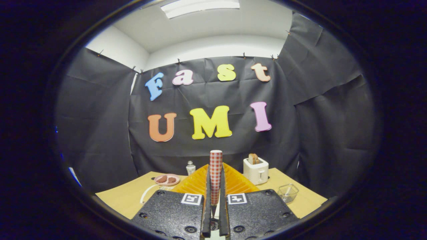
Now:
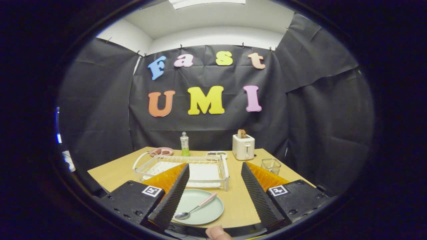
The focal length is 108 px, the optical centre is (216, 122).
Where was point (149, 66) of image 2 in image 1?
[146, 84]
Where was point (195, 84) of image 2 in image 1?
[197, 104]
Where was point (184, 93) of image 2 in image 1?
[186, 115]
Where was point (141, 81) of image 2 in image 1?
[140, 102]
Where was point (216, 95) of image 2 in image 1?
[222, 116]
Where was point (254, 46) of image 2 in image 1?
[255, 56]
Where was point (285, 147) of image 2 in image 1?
[296, 161]
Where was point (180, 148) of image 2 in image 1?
[187, 175]
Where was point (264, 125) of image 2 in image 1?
[274, 143]
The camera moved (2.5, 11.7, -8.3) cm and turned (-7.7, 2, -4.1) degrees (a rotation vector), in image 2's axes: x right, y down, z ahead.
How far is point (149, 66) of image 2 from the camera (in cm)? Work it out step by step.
In image 1: (146, 84)
Lens distortion: too large to triangulate
Depth ≈ 100.8 cm
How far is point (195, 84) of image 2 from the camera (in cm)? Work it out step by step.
In image 1: (197, 104)
Lens distortion: too large to triangulate
Depth ≈ 105.9 cm
